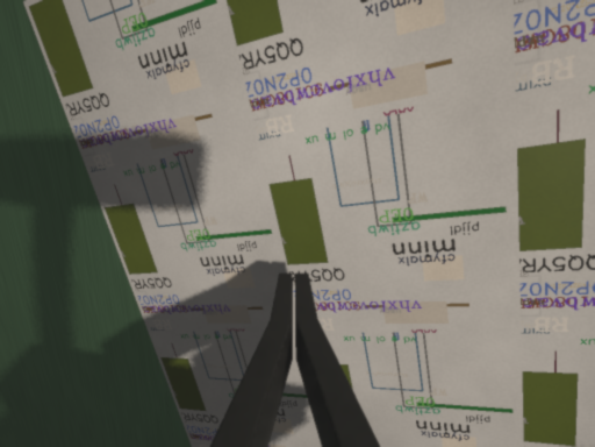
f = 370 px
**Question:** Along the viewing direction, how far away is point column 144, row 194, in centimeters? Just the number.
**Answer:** 14.2

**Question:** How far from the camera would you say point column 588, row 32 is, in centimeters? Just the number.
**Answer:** 8.7

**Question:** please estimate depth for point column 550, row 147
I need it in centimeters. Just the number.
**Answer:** 9.7

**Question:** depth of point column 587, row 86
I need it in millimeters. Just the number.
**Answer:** 91

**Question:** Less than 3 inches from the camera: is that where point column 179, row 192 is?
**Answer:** No

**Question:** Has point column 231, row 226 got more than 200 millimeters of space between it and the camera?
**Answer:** No

